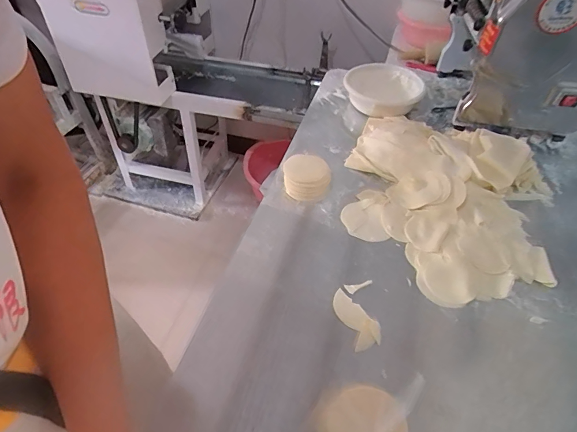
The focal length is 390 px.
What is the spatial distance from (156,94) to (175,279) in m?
0.773

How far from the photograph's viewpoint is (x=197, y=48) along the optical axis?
1605mm

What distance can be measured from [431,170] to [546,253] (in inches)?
9.36

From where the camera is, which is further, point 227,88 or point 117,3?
point 227,88

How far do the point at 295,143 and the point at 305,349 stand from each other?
45.7cm

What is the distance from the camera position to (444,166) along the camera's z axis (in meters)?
0.767

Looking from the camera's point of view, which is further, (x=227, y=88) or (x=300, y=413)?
(x=227, y=88)

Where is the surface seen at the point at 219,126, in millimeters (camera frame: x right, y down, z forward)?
(-365, -472, 2012)

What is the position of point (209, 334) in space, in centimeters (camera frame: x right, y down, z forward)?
(-11.3, 16.8, 55.0)

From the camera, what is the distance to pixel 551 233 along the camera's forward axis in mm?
709

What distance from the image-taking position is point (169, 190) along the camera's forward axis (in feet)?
6.247

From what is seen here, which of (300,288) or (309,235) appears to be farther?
(309,235)

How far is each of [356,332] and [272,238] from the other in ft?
0.679

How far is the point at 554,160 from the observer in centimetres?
88.4

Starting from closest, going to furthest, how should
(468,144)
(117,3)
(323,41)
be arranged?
(468,144) → (117,3) → (323,41)

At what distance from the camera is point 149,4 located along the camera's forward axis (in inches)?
45.61

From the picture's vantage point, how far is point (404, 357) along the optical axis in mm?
534

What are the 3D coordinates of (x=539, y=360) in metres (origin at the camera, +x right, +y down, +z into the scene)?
(0.343, 0.198, 0.544)

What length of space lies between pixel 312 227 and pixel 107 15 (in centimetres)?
105.0

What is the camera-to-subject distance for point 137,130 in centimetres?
159.6

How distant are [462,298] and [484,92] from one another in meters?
0.488

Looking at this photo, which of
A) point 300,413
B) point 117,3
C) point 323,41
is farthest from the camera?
point 323,41

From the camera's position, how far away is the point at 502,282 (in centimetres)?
62.5
